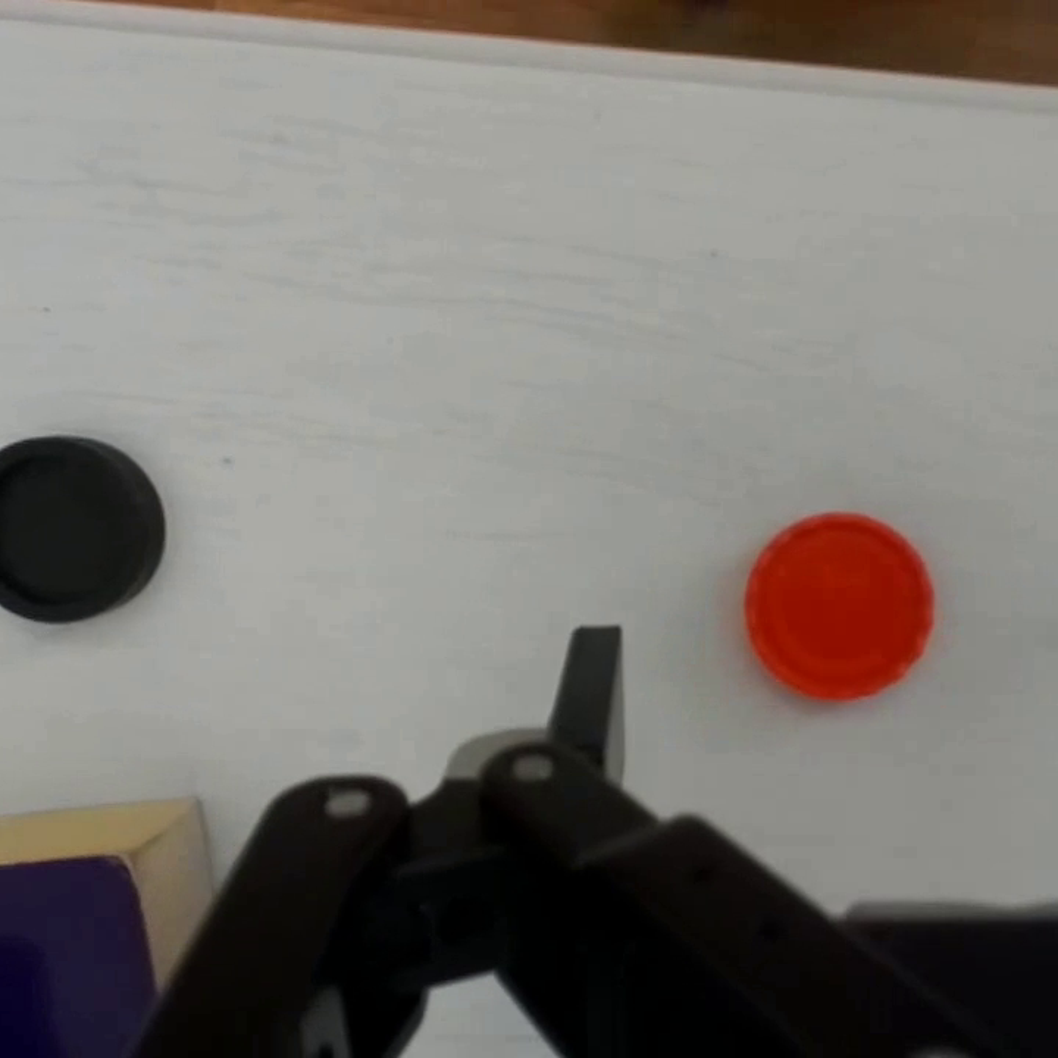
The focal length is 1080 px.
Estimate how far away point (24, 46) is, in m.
0.18
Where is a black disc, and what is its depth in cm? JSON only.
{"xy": [62, 529], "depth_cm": 18.4}
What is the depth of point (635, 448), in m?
0.19
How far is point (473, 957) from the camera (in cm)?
11.5
